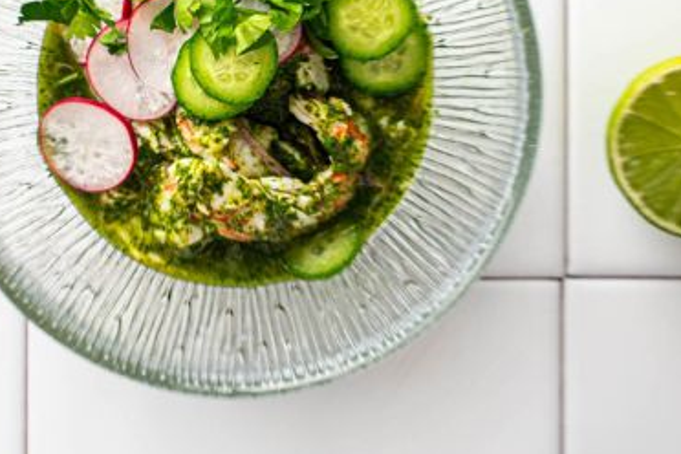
Estimate depth: the sliced radish at <154, 44>. Use metres. 0.50 metres
Please tell me the depth of the glass bowl at <149, 297> as seen from the camera. Use metres. 0.52 metres
